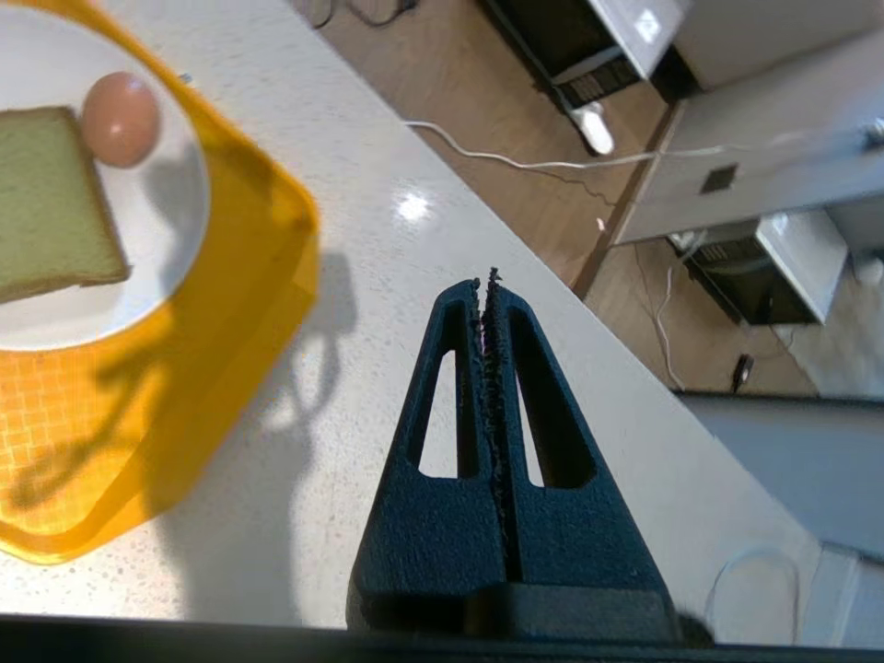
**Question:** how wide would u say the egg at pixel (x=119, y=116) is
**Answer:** 4.4 centimetres.

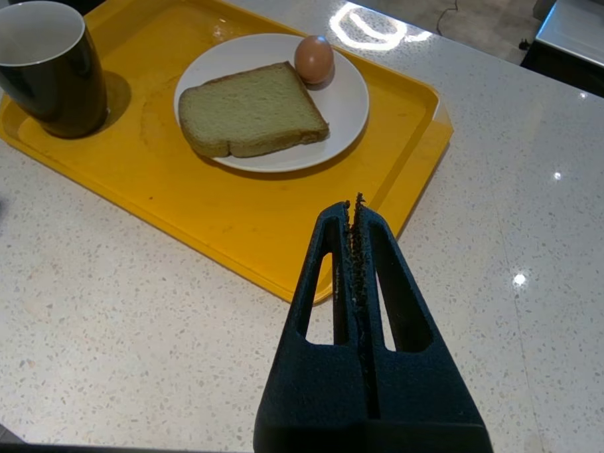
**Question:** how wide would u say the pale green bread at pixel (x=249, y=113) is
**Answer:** 13.4 centimetres.

